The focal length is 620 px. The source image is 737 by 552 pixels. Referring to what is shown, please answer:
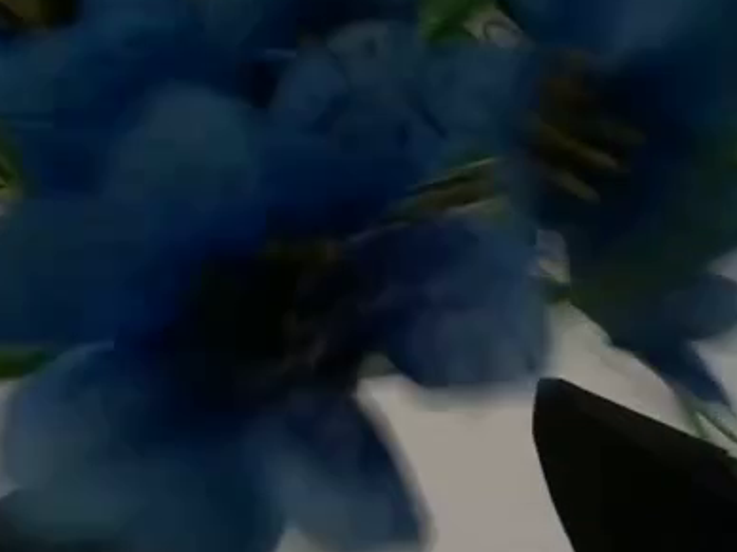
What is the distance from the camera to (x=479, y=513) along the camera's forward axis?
0.322 metres

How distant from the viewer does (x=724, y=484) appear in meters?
0.069

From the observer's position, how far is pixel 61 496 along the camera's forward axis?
0.061 metres

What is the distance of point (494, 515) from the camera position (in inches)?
12.73

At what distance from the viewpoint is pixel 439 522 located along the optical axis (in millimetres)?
316

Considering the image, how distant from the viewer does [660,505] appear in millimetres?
74

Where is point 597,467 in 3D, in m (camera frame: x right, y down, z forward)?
(0.032, 0.027, 0.087)

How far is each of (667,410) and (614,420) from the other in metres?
0.338

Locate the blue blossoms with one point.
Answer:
[251,281]

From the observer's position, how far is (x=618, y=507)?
0.082m

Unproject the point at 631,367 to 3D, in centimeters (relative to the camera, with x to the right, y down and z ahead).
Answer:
(16.8, 5.9, 40.1)

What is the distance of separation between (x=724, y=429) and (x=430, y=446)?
0.617 ft

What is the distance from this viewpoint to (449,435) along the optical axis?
1.140ft
